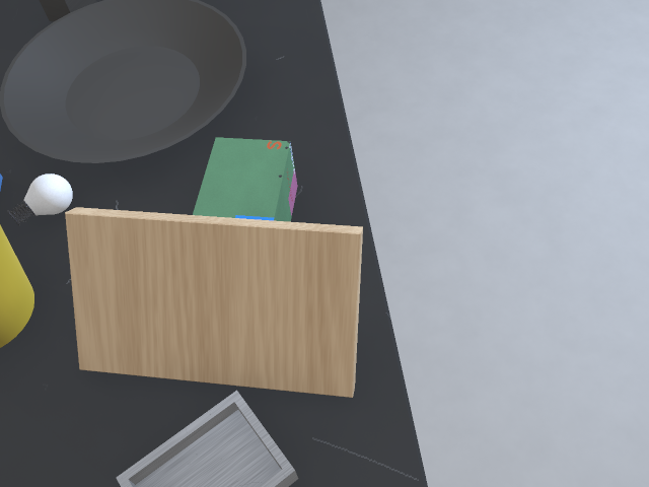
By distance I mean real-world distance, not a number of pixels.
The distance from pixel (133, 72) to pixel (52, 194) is 13 centimetres.
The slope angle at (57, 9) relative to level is 90 deg.
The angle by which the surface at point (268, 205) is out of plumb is 90 deg.
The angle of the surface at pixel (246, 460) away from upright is 90 deg.
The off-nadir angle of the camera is 34 deg.
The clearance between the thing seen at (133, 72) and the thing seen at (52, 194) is 1 centimetre.
